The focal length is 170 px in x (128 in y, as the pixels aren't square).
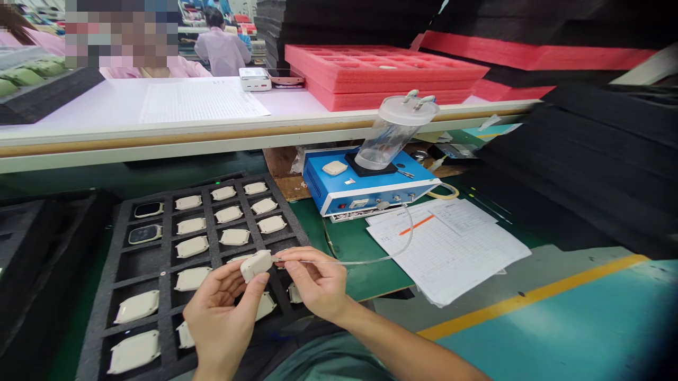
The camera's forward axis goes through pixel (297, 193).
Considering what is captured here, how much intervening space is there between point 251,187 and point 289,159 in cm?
23.2

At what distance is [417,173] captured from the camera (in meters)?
0.368

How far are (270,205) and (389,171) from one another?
0.886 ft

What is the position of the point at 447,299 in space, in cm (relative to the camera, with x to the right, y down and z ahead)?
(27.6, 25.9, 31.5)

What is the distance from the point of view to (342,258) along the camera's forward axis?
360mm

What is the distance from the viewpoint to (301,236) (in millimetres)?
310

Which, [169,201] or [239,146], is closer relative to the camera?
[239,146]

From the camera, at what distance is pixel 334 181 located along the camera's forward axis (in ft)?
1.134

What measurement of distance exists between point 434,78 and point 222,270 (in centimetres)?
53.5

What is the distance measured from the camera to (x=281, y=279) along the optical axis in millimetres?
270

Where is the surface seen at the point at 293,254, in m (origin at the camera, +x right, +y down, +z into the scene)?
(-0.006, 0.109, 0.231)

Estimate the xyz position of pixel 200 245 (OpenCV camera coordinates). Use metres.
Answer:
(-0.169, 0.121, 0.298)

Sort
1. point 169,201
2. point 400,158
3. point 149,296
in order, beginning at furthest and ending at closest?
point 400,158 → point 169,201 → point 149,296

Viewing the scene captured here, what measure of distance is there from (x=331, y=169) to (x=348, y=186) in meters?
0.057

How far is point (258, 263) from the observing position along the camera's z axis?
0.225m

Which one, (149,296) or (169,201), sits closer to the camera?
(149,296)

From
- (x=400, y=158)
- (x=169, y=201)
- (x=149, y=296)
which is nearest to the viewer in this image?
(x=149, y=296)

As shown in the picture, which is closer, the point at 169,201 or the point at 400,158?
the point at 169,201

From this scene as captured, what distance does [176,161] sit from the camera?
0.637 meters

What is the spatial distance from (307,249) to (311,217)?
0.628 ft

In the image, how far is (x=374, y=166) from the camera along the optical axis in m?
0.360

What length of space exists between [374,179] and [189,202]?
39.6 centimetres

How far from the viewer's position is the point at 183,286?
25.3 centimetres
